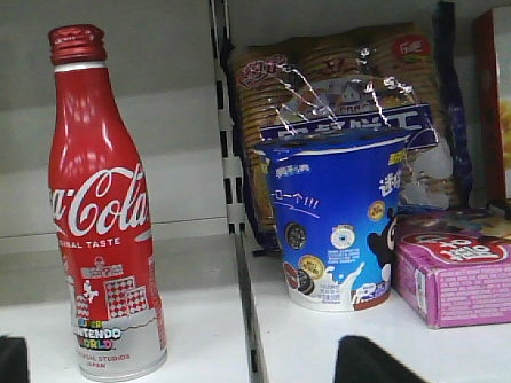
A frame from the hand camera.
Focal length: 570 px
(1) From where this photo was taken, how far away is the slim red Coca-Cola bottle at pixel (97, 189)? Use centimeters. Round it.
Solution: 28 cm
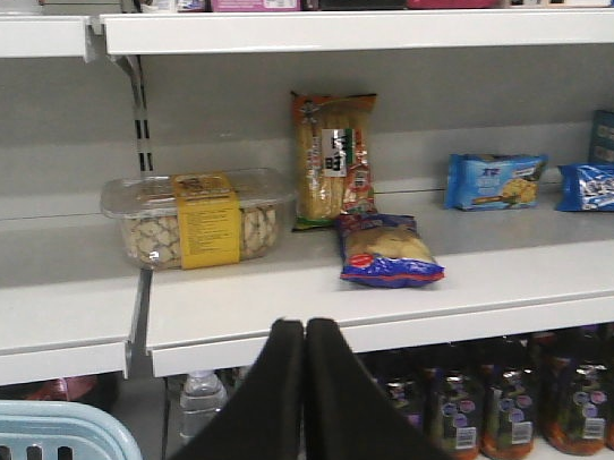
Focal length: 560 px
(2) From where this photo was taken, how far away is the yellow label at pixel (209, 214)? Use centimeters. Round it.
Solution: 66 cm
